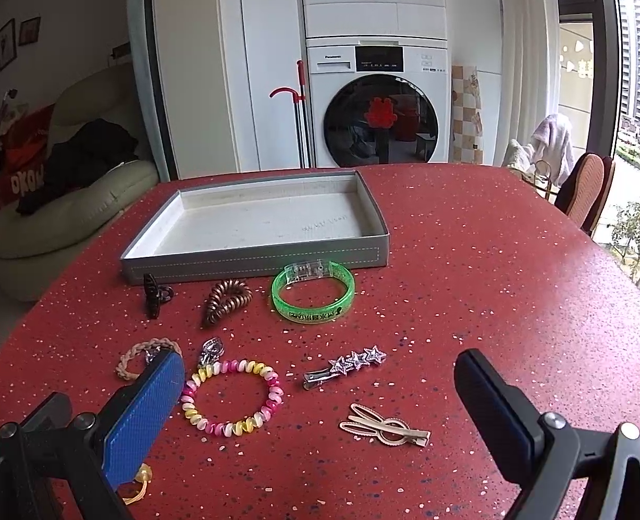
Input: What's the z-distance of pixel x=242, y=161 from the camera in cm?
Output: I'd estimate 117.4 cm.
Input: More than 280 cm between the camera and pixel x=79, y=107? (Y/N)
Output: N
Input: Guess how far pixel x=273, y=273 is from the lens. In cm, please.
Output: About 31.9 cm.
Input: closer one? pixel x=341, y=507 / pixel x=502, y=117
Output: Pixel x=341, y=507 sits closer.
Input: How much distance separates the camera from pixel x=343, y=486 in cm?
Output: I'd estimate 14.7 cm.
